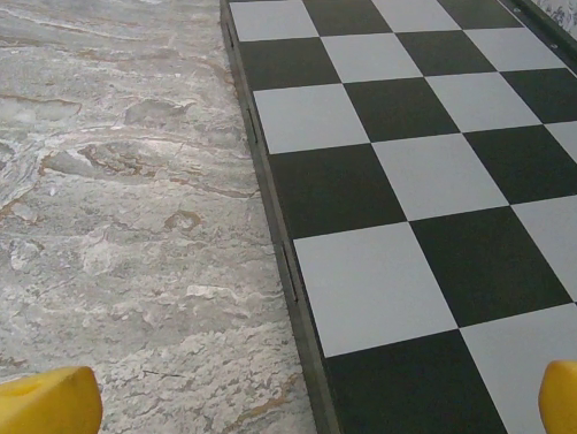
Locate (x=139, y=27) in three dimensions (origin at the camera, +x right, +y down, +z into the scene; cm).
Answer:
(-9.7, -12.4, 29.8)

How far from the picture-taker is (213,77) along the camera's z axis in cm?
26.6

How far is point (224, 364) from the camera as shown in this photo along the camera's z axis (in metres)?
0.159

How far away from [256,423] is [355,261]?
0.204ft

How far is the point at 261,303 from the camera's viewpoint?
174 mm

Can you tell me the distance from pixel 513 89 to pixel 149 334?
7.42 inches

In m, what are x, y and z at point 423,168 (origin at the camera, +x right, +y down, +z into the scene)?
(0.051, -0.018, 0.166)

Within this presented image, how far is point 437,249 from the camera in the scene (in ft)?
0.468

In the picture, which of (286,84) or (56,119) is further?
(56,119)

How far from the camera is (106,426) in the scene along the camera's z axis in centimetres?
14.5

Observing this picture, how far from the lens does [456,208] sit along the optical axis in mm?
154

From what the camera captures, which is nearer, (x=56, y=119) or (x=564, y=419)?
(x=564, y=419)

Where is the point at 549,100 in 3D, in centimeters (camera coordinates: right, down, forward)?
(12.0, -5.3, 19.7)

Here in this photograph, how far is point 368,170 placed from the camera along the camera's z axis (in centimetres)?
16.4

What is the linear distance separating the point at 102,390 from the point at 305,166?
103mm

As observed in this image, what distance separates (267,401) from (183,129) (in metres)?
0.144

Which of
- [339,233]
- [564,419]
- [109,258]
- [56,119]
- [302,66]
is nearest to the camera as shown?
[564,419]

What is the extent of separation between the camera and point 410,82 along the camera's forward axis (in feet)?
0.660

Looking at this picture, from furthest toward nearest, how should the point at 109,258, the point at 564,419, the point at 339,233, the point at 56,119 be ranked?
the point at 56,119 → the point at 109,258 → the point at 339,233 → the point at 564,419

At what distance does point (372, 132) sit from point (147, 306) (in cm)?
11.0

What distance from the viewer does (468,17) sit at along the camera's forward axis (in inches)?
9.59

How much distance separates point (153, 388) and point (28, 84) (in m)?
0.192

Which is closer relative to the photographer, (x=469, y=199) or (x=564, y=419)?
(x=564, y=419)
